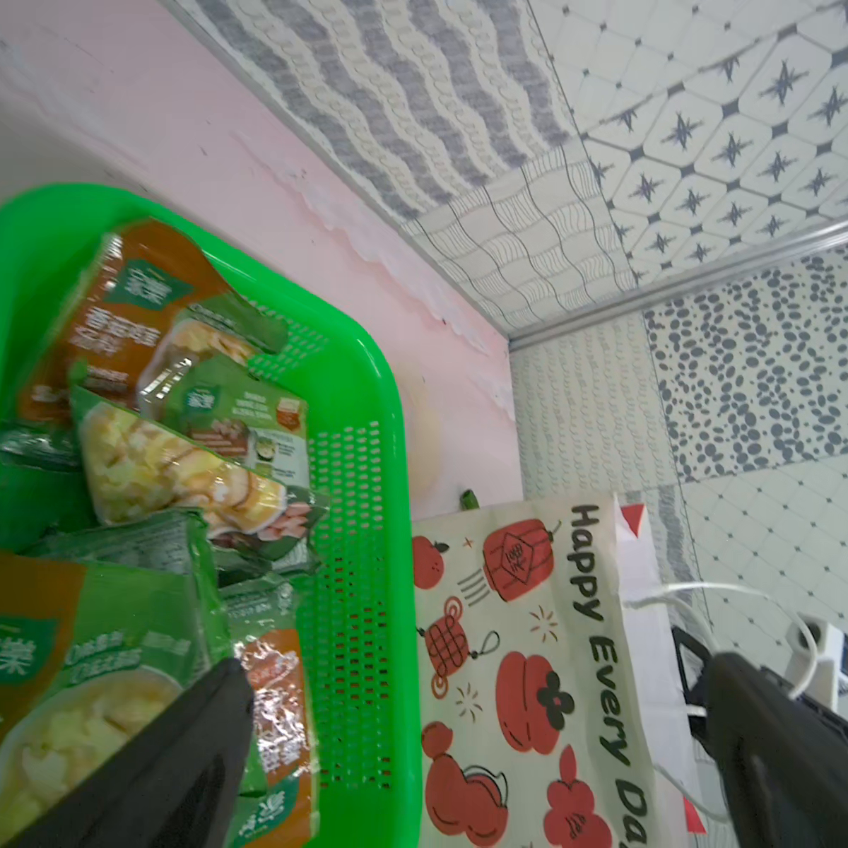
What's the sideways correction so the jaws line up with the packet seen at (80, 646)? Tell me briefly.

Just about 16.4 centimetres left.

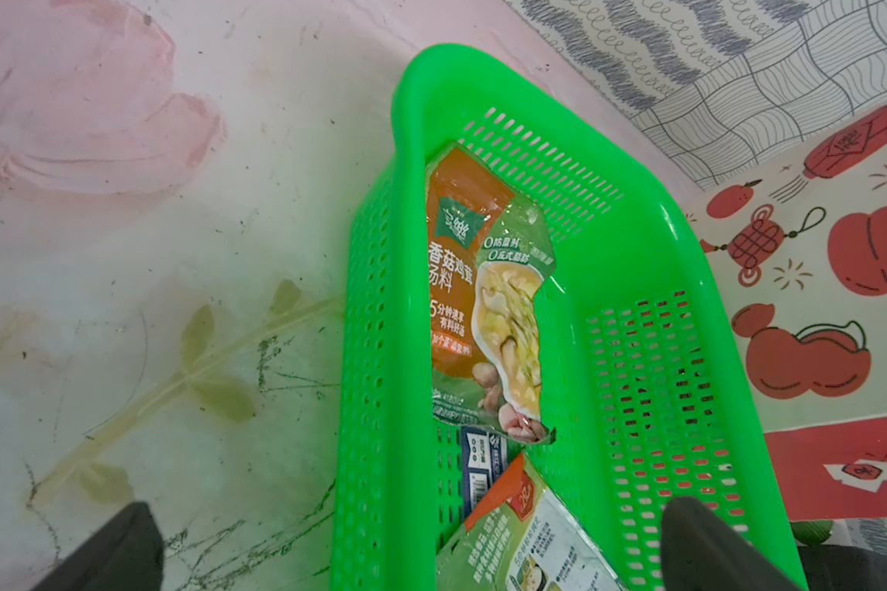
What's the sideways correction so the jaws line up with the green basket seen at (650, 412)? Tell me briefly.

Just about 15.4 centimetres right.

